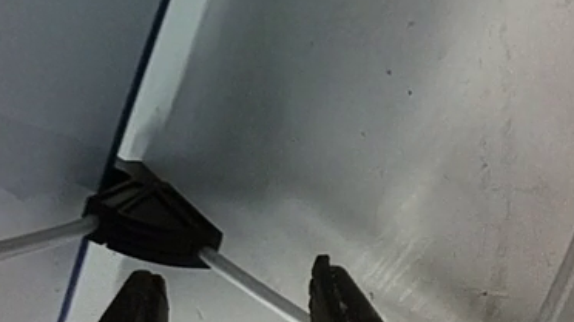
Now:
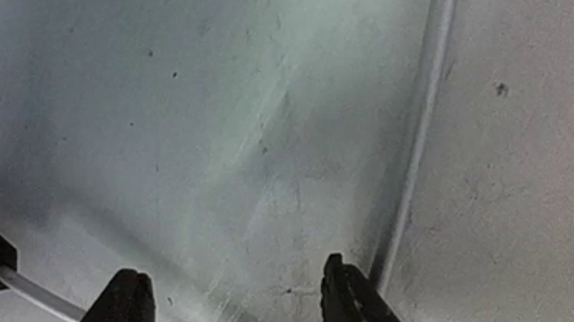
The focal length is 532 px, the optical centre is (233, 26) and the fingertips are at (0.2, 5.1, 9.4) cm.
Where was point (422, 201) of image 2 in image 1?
out of view
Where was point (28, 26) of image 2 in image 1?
[265, 37]
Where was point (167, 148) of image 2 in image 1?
[395, 156]
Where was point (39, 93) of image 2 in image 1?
[270, 97]
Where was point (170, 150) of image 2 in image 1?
[398, 158]
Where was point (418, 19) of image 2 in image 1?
out of view
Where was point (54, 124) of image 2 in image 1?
[283, 126]
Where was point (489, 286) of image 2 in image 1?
out of view
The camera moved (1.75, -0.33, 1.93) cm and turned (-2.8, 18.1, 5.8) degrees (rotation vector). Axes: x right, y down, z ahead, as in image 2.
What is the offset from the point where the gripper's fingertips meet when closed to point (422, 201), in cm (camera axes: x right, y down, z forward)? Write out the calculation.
In image 1: out of view, so can't triangulate
Depth by eye: about 9.4 cm
Right of the camera: about 3.6 cm
Down from the camera: about 3.4 cm
Offset = (right, down, depth) - fingertips = (3.6, 3.4, 9.4) - (0.2, 5.1, 9.4) = (3.4, -1.7, 0.0) cm
If I closed now, would that point be between the fingertips? maybe
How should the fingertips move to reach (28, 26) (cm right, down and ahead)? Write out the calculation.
In image 1: (265, 37)
Lens distortion: too large to triangulate
Depth by eye: about 15.3 cm
Right of the camera: about -6.2 cm
Down from the camera: about 0.0 cm
Offset = (right, down, depth) - fingertips = (-6.2, 0.0, 15.3) - (0.2, 5.1, 9.4) = (-6.4, -5.1, 5.9) cm
If I closed now, would that point be between the fingertips? no
